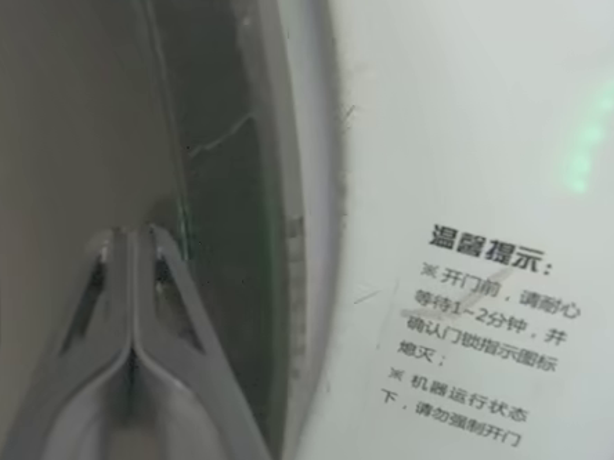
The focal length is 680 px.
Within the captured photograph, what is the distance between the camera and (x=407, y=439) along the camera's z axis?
0.17 meters

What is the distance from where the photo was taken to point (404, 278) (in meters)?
0.15

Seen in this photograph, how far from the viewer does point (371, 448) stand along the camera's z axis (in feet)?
0.58

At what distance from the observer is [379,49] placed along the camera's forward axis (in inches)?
5.33

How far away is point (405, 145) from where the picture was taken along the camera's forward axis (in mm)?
142

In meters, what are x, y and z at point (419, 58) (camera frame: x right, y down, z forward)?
(0.020, -0.032, 0.132)

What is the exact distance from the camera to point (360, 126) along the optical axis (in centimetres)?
14.6

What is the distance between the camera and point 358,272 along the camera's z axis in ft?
0.53

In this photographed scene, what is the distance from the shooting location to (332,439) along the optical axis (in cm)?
18.2

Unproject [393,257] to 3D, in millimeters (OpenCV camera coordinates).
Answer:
(16, 5, 153)

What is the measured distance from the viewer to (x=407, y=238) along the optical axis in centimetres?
14.9
